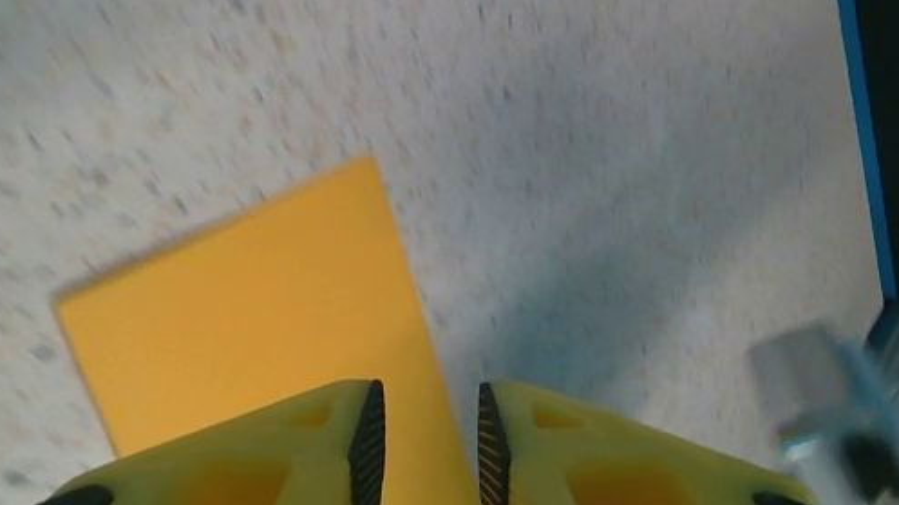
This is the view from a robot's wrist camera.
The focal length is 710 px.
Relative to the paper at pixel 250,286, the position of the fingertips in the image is lower.
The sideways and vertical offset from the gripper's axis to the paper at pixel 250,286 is 0.049 meters left and 0.045 meters down.
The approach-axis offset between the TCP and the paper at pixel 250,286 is 0.086 meters.
